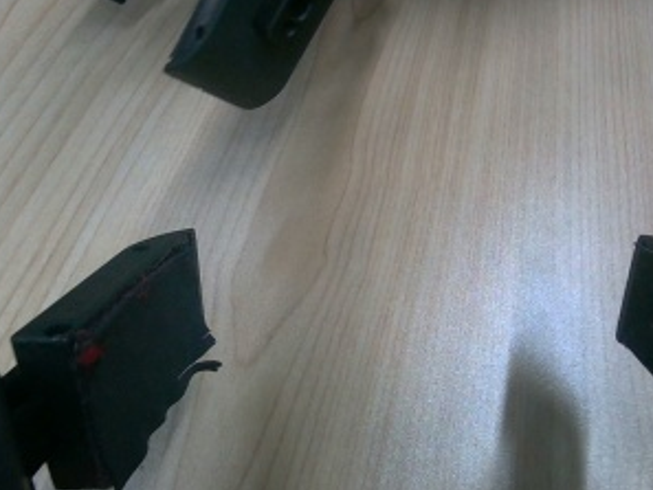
1. Please determine how far apart the spot at pixel (108, 231) and the spot at pixel (596, 335) are. (in inches)
About 5.2 inches.
2. Say how far the spot at pixel (58, 174) is from the spot at pixel (258, 416). (in inches)
About 3.7 inches.
3. closest to cam between the spot at pixel (58, 174) and the spot at pixel (596, 335)?
The spot at pixel (596, 335).
4. Give the 3D distance separating the spot at pixel (465, 425) and the spot at pixel (594, 273). (in inches)
About 2.1 inches.
5. More than 3 inches between the camera and the spot at pixel (605, 288)?
Yes.
